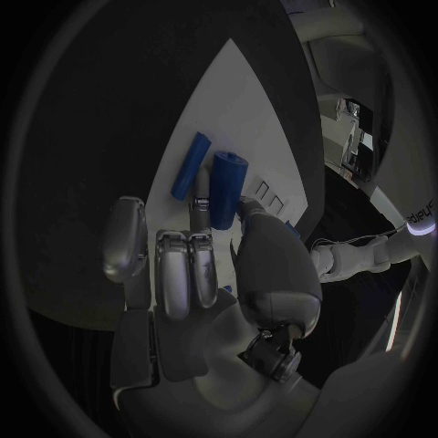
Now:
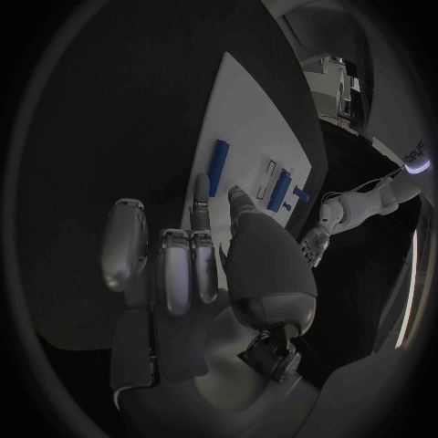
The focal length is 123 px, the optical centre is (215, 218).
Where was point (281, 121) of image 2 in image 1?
[283, 143]
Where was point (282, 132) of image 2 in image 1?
[282, 156]
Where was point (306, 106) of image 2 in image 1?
[313, 139]
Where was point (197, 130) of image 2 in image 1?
[177, 115]
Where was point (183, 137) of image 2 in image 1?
[159, 119]
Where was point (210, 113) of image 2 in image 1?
[196, 101]
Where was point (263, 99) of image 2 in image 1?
[266, 109]
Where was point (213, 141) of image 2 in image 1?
[194, 135]
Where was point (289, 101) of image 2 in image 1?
[296, 126]
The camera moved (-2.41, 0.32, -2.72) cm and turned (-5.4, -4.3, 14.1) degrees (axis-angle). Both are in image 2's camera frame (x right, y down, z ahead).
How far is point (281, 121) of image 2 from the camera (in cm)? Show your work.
In image 1: (283, 143)
Lens distortion: too large to triangulate
Estimated depth ≈ 16.5 cm
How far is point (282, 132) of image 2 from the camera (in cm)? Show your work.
In image 1: (282, 156)
Lens distortion: too large to triangulate
Estimated depth ≈ 17.7 cm
